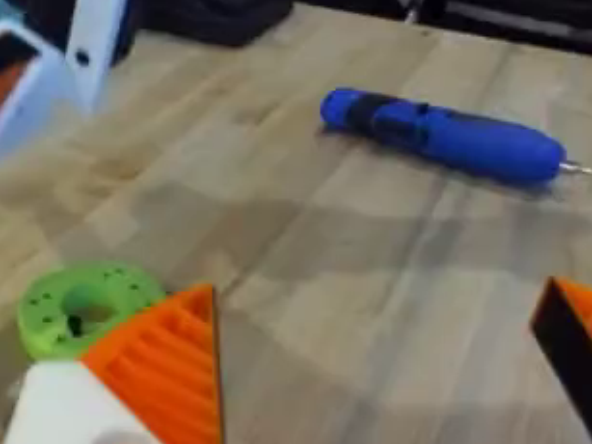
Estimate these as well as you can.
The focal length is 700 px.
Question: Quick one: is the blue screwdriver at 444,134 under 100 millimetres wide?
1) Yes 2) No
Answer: 1

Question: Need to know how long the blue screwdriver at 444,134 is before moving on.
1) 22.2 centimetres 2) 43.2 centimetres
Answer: 1

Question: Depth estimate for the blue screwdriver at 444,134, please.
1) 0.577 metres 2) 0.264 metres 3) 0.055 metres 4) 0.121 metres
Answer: 1

